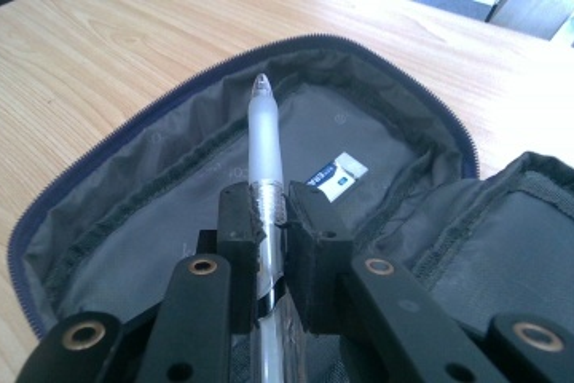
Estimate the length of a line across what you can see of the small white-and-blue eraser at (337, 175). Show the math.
Real span ≈ 1.6 cm
Opposite edges: (328, 164), (348, 187)
Apparent span = √((348 − 328)² + (187 − 164)²) = 30 px
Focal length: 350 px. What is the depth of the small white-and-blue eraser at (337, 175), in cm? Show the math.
Distance from the camera = focal length × real span ÷ apparent span = 350 × 1.6 ÷ 30 = 18.7 cm
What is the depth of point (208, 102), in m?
0.195
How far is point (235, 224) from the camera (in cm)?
8.2
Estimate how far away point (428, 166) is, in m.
0.193
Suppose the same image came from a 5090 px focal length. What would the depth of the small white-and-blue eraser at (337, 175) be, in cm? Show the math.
Distance from the camera = focal length × real span ÷ apparent span = 5090 × 1.6 ÷ 30 = 271.5 cm
